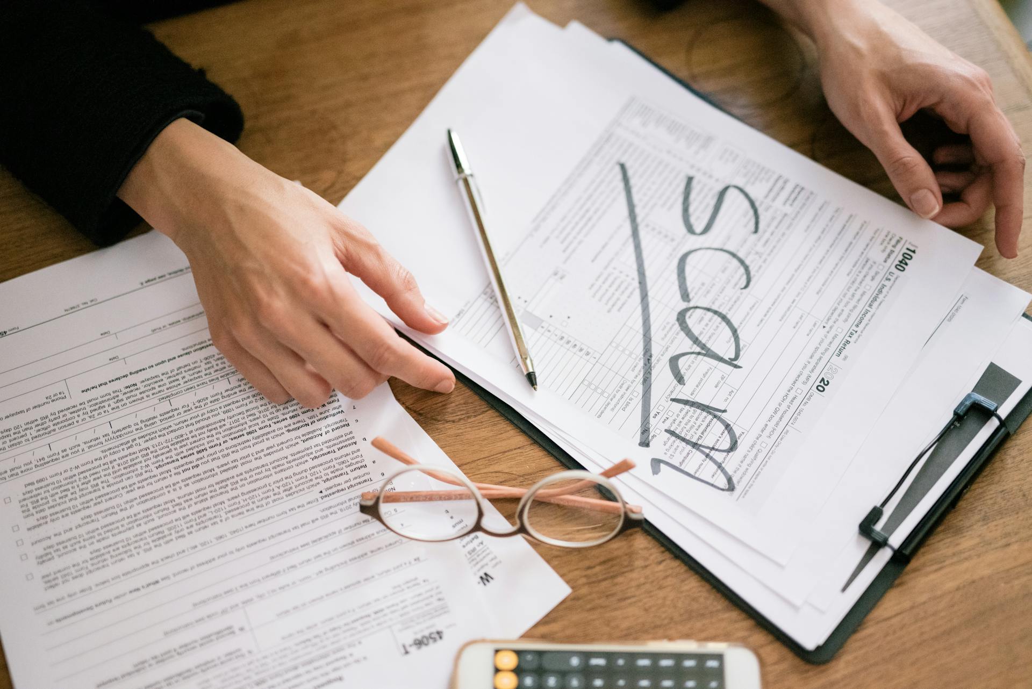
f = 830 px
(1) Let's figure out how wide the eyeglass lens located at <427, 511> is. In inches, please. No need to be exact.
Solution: Around 2 in, I'd say.
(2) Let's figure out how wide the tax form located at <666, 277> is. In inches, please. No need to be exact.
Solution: Around 7 in, I'd say.
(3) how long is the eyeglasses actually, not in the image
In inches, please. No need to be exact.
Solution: Around 5 in, longest side.
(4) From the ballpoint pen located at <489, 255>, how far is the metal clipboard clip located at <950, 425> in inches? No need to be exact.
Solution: It comes to 9 in.
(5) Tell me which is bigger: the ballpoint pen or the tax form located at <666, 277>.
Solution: The tax form is bigger.
